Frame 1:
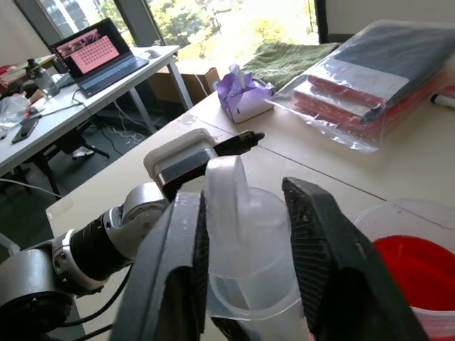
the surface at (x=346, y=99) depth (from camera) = 44.0 centimetres
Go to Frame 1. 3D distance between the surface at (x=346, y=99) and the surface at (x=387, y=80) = 6.0 centimetres
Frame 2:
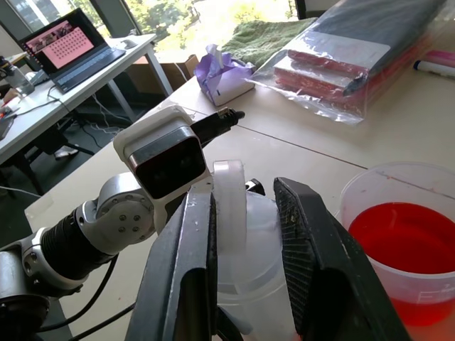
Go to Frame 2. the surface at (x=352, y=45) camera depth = 41.6 centimetres
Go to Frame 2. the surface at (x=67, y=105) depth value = 102.7 centimetres
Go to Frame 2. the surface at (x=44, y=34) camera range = 113.7 centimetres
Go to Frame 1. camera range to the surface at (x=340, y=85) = 44.5 centimetres
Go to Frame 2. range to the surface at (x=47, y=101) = 107.6 centimetres
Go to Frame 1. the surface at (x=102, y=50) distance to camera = 124.3 centimetres
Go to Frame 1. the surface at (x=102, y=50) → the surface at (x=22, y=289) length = 125.3 centimetres
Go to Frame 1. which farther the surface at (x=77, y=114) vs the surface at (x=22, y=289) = the surface at (x=77, y=114)
